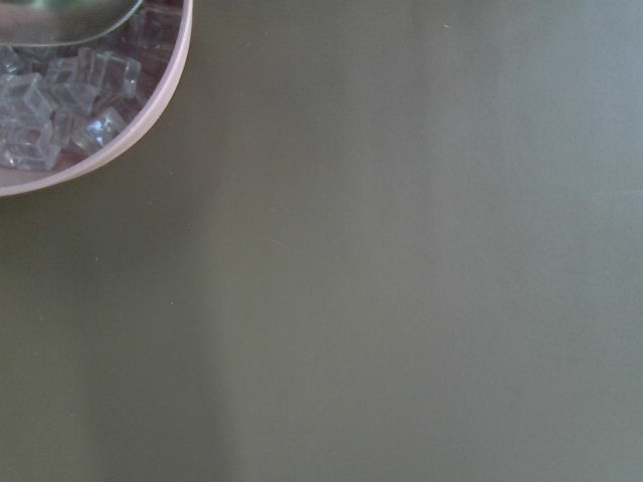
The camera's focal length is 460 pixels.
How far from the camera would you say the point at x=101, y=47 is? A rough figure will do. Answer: roughly 255 millimeters
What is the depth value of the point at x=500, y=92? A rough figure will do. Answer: roughly 326 millimeters
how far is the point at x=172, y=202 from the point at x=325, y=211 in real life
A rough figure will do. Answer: roughly 103 millimeters
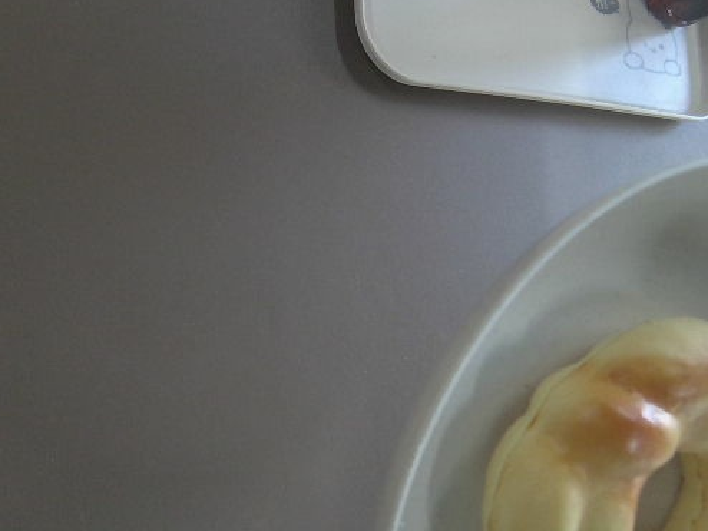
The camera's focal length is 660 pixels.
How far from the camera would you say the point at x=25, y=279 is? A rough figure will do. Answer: roughly 275 millimeters
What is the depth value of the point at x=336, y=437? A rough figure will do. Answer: roughly 340 millimeters
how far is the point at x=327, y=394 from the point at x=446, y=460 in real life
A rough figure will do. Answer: roughly 175 millimeters
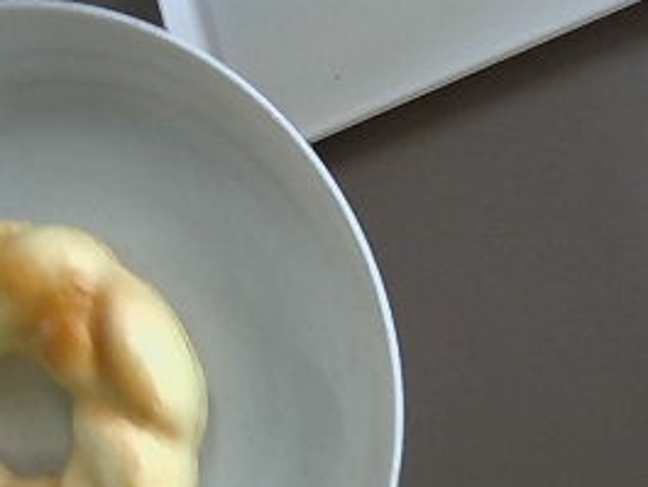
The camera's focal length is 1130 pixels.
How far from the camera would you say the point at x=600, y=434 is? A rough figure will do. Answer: roughly 361 millimeters
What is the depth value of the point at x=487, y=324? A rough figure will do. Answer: roughly 381 millimeters
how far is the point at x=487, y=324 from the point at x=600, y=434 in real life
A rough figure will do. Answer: roughly 53 millimeters
